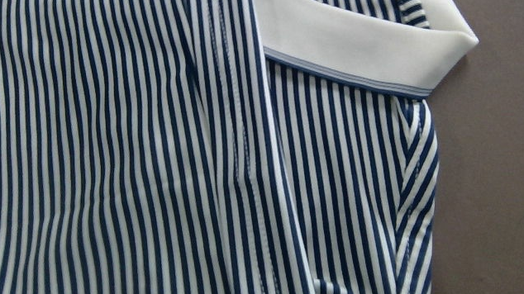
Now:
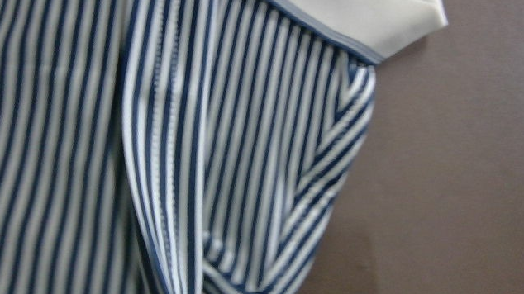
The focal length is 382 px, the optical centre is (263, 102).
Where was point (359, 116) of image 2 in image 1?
[427, 147]
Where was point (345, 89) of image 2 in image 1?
[406, 128]
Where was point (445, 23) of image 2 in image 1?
[476, 41]
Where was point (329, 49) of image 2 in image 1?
[380, 96]
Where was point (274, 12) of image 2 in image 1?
[323, 81]
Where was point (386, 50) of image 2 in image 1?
[431, 83]
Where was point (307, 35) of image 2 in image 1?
[357, 91]
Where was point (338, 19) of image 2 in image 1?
[380, 71]
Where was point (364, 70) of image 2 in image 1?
[417, 106]
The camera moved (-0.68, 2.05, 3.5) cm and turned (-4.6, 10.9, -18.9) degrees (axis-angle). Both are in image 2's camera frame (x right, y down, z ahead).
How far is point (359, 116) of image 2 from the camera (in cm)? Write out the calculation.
Same point in image 1: (427, 147)
Lens distortion: small
Corrected for the turn = (427, 147) rotated by (4.6, -10.9, 18.9) degrees = (330, 151)
Disparity in y = 151 - 116 = 35 px
Pixels from centre = 151 - 102 = 49 px
Depth = (focal length * move down - pixels from centre * move ahead) / disparity = (382 * 2.05 - 49 * 3.5) / 35 = (783.1 - 171.5) / 35 = 611.6 / 35 = 17.5 cm
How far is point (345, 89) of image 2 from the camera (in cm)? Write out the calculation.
Same point in image 1: (406, 128)
Lens distortion: small
Corrected for the turn = (406, 128) rotated by (4.6, -10.9, 18.9) degrees = (318, 128)
Disparity in y = 128 - 89 = 39 px
Pixels from centre = 128 - 102 = 26 px
Depth = (focal length * move down - pixels from centre * move ahead) / disparity = (382 * 2.05 - 26 * 3.5) / 39 = (783.1 - 91) / 39 = 692.1 / 39 = 17.7 cm
